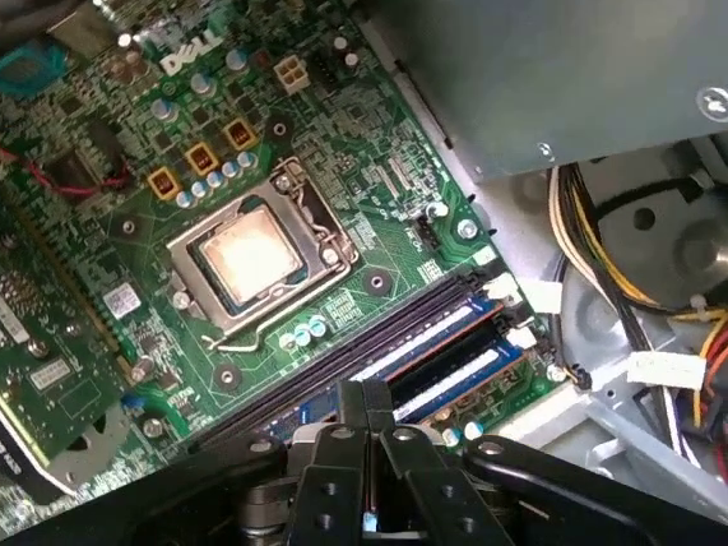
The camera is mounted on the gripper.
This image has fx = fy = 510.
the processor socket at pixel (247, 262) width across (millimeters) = 67
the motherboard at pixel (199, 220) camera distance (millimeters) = 207
